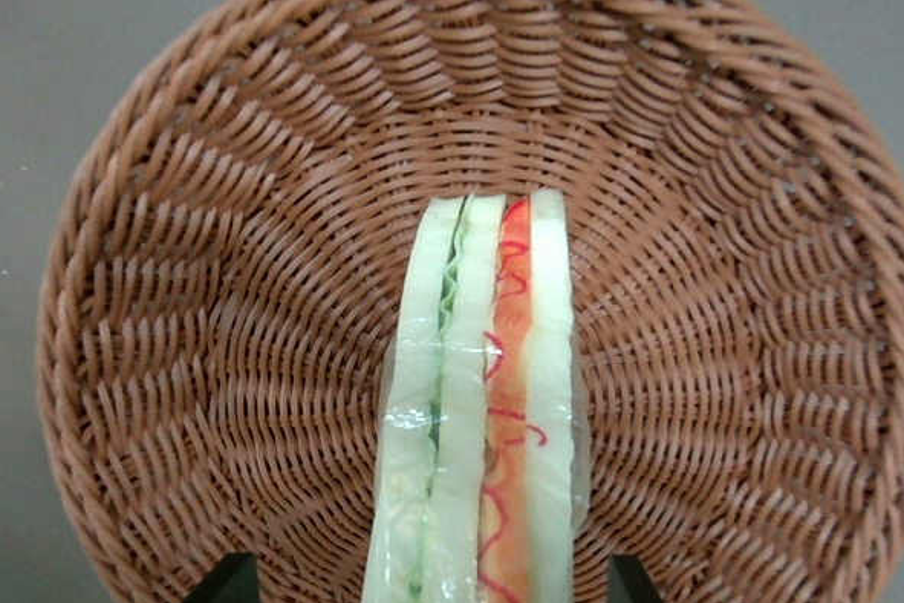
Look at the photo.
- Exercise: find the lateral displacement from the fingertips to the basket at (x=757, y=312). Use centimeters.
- right by 11.6 centimeters
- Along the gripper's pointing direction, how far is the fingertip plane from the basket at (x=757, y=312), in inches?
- 2.7 inches
